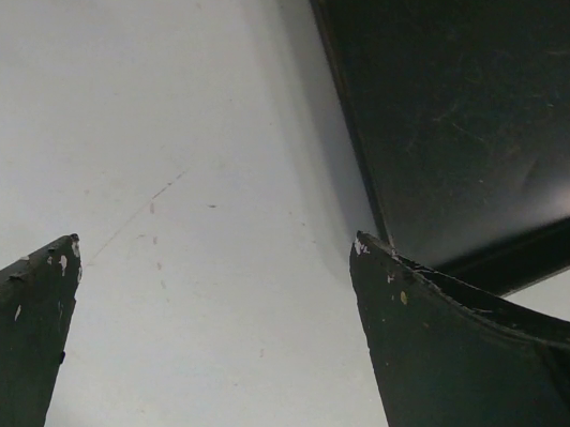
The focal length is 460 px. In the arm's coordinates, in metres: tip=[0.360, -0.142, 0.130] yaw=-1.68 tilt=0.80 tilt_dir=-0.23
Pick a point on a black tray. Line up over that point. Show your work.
Black tray: at (497, 47)
Where the gripper would land: (190, 203)
Offset right in the picture ≈ 0.192 m
Offset up in the picture ≈ 0.094 m
Picture right, in the arm's axes = (cos(yaw), sin(yaw)) = (cos(-1.68), sin(-1.68)) = (-0.109, -0.994)
Picture up, in the arm's axes = (-sin(yaw), cos(yaw)) = (0.994, -0.109)
Move = offset right × picture right + offset up × picture up = 0.192 × (-0.109, -0.994) + 0.094 × (0.994, -0.109) = (0.073, -0.201) m
Target = tip + move = (0.360, -0.142) + (0.073, -0.201) = (0.433, -0.343) m
Length of the move = √(0.073² + (-0.201)²) = 0.214 m
Lined up already (within 0.02 m)? 0.214 ≥ 0.02, so no
